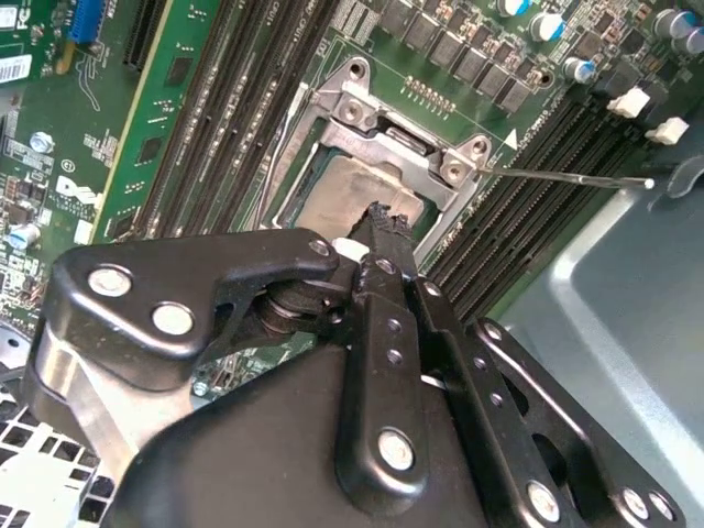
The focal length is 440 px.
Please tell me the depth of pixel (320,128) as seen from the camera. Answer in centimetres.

17

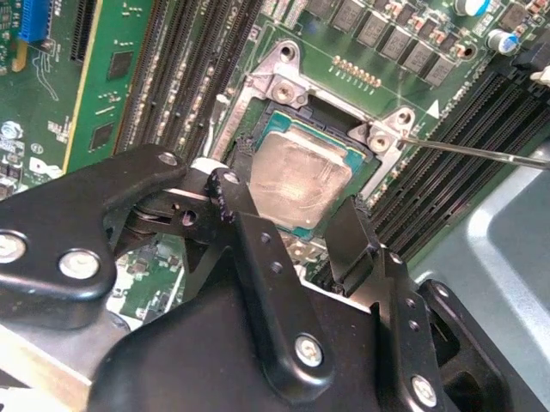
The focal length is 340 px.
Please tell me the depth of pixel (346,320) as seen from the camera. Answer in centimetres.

8

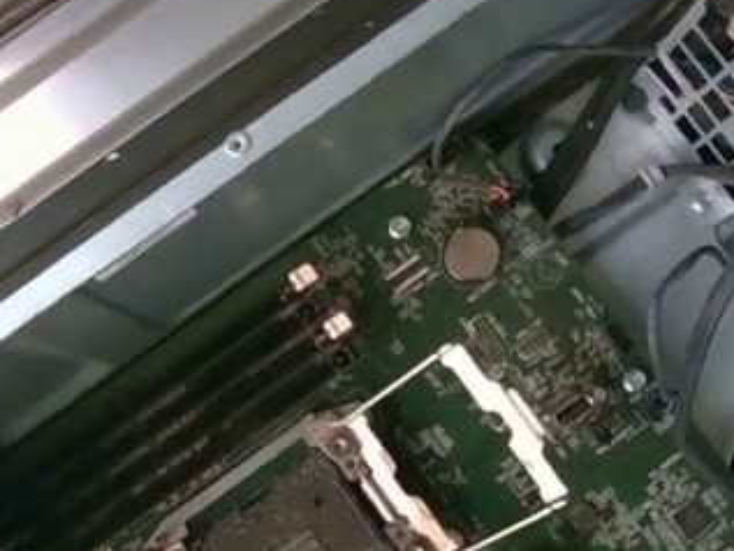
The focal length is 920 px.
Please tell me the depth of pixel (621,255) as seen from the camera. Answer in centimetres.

35

